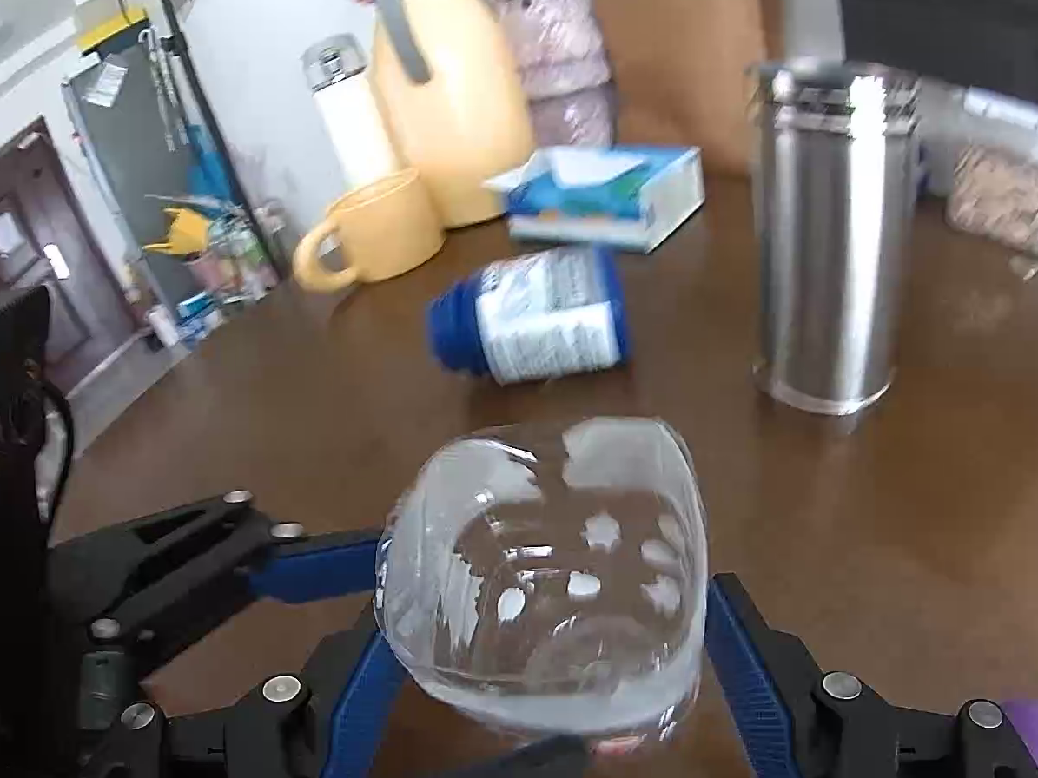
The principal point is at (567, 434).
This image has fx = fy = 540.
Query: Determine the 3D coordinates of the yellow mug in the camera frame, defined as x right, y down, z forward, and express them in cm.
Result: (-14.8, -18.1, 41.3)
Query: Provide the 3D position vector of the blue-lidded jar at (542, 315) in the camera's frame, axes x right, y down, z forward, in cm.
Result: (-0.9, -5.6, 24.0)
